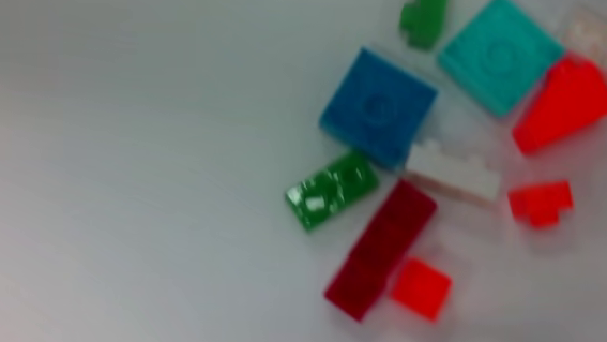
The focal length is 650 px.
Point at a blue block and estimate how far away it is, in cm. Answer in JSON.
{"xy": [379, 106], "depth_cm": 23.0}
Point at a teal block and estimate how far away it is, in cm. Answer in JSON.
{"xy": [500, 54], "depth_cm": 23.4}
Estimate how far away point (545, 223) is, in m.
0.223
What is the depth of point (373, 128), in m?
0.228
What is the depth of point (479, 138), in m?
0.238
